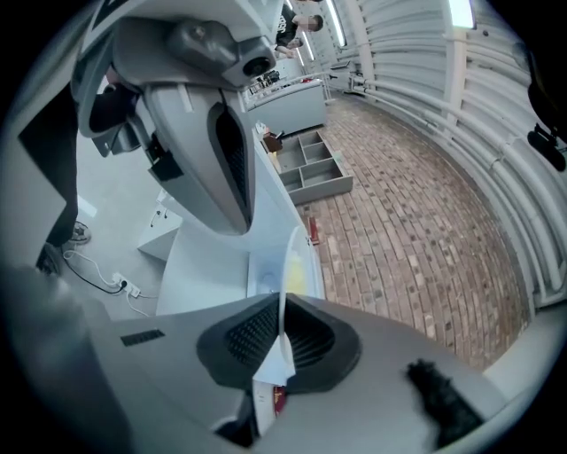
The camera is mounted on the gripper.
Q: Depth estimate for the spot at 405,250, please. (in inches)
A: About 22.3 inches.
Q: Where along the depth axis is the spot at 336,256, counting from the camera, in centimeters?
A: About 69.7 centimeters.
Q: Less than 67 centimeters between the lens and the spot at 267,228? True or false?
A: True.
